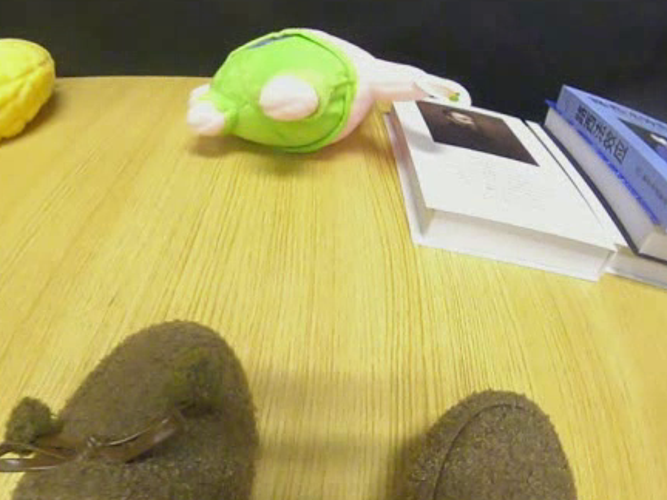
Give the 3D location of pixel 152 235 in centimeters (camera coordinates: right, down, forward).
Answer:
(-12.8, -1.4, 34.6)

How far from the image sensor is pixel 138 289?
0.980ft

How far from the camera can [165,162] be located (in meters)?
0.43

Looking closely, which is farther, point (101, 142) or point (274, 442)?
point (101, 142)

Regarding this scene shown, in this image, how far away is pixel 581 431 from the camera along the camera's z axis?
10.26 inches

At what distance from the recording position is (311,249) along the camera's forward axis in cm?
35.5

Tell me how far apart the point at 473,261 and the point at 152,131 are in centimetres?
33.8

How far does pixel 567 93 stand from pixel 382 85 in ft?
0.83

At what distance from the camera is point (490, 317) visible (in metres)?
0.33

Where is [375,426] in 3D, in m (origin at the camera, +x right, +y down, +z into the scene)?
(0.025, 0.100, 0.243)

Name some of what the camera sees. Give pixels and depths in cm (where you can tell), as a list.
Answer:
- white book [501, 187]: 39.8 cm
- brown fuzzy slipper [138, 497]
- worktop [175, 264]: 32.3 cm

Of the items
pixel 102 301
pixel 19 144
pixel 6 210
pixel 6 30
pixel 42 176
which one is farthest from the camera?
pixel 6 30

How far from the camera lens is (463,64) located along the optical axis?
654mm

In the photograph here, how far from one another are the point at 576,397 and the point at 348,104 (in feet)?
0.98

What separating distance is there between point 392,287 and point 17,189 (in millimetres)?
327

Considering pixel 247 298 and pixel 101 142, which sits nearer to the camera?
pixel 247 298

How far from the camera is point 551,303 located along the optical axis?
0.35 metres

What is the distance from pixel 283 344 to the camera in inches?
10.98
